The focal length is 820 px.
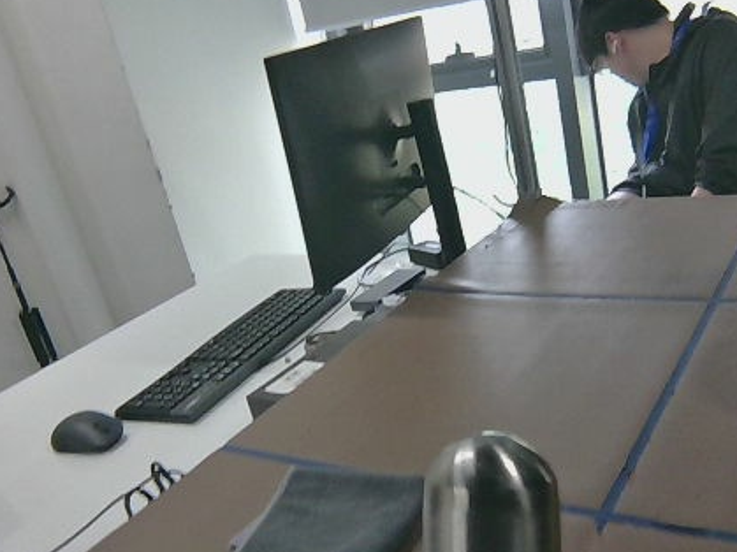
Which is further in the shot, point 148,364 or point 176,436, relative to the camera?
point 148,364

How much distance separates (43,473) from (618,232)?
0.685 meters

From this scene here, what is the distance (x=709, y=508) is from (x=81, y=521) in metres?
0.618

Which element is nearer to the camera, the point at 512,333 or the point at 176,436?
the point at 512,333

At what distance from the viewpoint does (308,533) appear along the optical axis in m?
0.543

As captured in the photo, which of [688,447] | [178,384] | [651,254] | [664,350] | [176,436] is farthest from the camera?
[178,384]

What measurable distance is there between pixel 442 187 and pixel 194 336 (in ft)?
1.288

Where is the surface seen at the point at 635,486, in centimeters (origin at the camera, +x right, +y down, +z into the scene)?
(17.6, 13.8, 52.0)

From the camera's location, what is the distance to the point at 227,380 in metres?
0.984

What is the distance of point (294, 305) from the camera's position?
1101 mm

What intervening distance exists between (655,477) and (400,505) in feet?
0.565

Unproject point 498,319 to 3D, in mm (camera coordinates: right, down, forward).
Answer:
(123, 41, 764)

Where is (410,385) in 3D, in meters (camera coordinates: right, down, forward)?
(0.036, 0.093, 0.689)

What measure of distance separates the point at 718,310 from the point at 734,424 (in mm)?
163

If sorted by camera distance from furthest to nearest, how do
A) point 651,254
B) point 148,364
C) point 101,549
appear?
point 148,364 > point 651,254 > point 101,549

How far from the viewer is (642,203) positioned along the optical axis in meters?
0.934

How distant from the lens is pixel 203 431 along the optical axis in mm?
930

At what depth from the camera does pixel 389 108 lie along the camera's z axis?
1.153m

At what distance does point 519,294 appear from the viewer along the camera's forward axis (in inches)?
31.43

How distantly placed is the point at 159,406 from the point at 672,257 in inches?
23.50

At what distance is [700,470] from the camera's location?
0.522m

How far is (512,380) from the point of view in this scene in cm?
66.0

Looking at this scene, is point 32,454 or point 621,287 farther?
point 32,454
